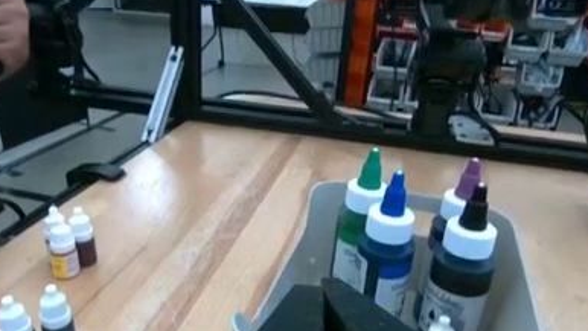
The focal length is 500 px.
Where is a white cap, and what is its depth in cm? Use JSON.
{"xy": [54, 308], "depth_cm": 29.2}
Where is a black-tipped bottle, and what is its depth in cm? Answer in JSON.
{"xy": [460, 270], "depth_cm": 27.4}
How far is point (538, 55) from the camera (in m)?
1.957
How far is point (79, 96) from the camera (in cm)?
79.8
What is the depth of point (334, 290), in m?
0.098
